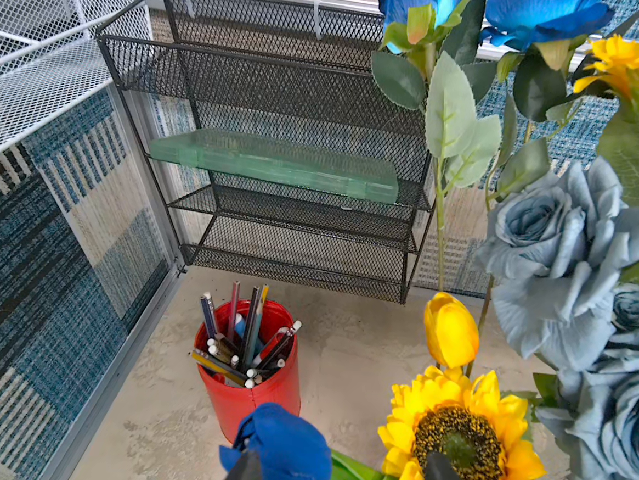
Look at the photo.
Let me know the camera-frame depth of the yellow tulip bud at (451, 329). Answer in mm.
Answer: around 226 mm
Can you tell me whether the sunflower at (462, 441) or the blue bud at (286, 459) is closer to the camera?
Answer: the blue bud
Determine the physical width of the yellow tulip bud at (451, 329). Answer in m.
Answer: around 0.032 m
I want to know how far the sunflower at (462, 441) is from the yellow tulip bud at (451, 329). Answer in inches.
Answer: around 2.4 in
